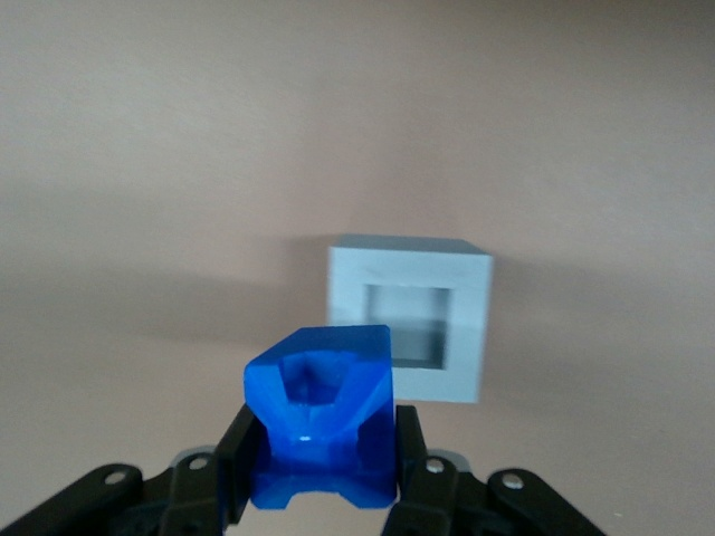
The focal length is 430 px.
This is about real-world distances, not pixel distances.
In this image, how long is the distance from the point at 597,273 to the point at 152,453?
379 mm

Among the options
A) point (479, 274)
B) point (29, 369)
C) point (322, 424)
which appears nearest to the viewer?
point (322, 424)

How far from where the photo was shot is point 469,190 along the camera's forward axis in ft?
1.011

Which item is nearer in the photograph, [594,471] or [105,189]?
[105,189]

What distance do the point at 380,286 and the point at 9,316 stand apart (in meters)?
0.296

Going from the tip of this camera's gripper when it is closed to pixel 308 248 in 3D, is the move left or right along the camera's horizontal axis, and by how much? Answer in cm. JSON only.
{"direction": "left", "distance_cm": 3.0}

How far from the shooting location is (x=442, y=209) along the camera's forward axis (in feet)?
1.020

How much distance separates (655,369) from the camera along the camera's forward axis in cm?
33.0

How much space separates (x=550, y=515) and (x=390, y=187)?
0.811ft

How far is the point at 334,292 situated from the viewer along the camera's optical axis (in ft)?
0.802

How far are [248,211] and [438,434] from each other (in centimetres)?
22.8

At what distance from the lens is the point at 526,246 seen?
315 mm

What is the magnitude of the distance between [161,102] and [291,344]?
23.2cm

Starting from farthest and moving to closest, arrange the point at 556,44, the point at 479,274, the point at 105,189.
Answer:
the point at 105,189
the point at 556,44
the point at 479,274

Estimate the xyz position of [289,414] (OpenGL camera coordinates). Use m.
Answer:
(-0.021, -0.043, -0.127)

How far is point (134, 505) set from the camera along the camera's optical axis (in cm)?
9.9

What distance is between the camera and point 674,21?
286 millimetres

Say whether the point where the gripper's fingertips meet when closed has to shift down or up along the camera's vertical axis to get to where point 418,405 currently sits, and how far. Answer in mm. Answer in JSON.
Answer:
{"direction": "down", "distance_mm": 55}

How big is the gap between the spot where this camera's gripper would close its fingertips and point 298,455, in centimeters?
3.1

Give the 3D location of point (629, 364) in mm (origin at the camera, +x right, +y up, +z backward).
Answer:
(206, -74, -330)

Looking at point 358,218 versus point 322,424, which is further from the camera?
point 358,218

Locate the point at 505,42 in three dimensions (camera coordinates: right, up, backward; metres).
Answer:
(0.097, 0.153, -0.290)

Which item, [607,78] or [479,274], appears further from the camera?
[607,78]

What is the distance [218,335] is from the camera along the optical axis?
331mm

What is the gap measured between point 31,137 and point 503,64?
337 mm

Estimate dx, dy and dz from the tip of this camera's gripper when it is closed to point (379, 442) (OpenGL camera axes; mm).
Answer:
(15, 1, 26)

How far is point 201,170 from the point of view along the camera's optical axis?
1.013ft
